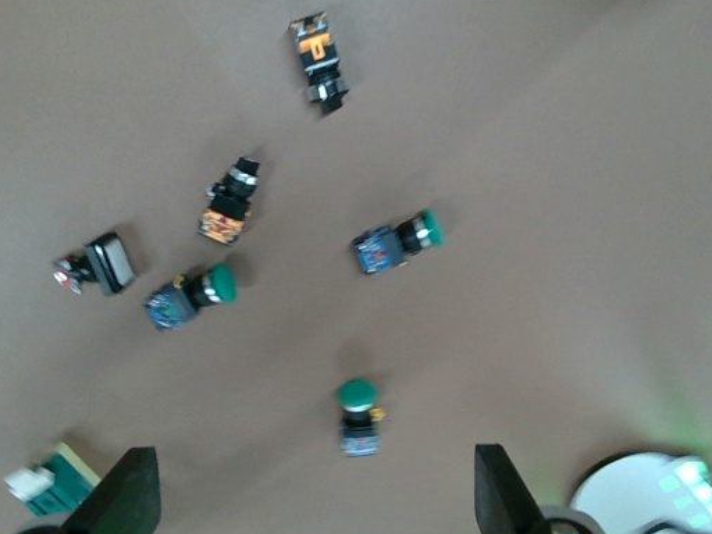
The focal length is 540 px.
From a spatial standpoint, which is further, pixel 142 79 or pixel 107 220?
pixel 107 220

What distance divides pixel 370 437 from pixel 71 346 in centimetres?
31.3

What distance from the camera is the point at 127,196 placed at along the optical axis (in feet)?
1.573

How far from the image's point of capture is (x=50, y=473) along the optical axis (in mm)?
527

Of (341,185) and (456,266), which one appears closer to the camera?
(341,185)

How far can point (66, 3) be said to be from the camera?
0.422m

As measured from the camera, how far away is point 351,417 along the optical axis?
560 mm

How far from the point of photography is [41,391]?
0.536 metres

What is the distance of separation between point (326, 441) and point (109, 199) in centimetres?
33.5

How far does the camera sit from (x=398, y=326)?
55.4cm

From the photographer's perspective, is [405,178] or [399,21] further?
[405,178]

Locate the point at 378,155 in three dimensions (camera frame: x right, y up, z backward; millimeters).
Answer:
(21, 102, -491)

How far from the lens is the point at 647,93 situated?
49.8 centimetres

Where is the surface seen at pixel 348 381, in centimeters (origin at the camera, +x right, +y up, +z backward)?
(-0.8, -12.1, -57.0)

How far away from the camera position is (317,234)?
0.511 meters

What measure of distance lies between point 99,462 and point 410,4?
550mm

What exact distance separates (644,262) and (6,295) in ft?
2.074
